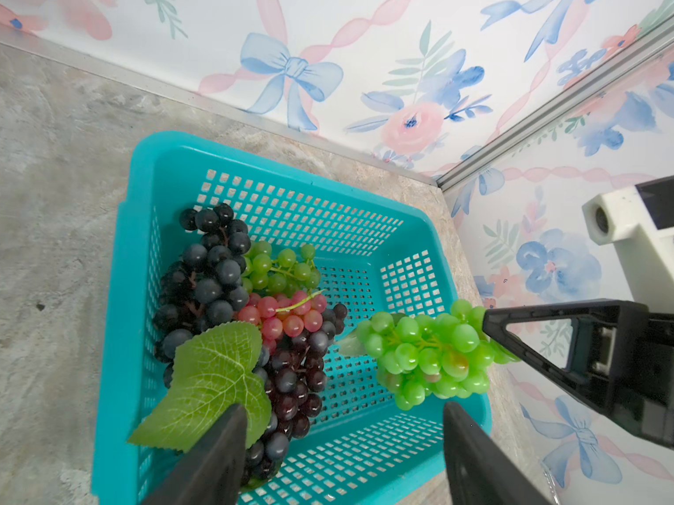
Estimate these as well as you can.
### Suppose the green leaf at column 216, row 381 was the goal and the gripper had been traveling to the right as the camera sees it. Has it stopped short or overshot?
Overshot

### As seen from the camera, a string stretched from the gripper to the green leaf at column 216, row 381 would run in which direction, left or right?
Left

